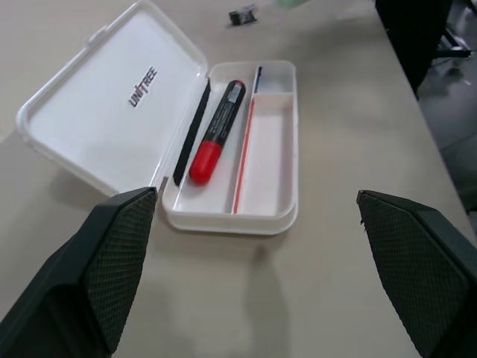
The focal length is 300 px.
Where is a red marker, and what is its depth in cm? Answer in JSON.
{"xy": [209, 151], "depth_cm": 21.6}
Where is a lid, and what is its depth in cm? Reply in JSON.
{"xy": [112, 118], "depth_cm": 18.3}
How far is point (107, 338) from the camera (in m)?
0.066
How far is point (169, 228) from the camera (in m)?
0.190
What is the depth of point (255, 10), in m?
0.385
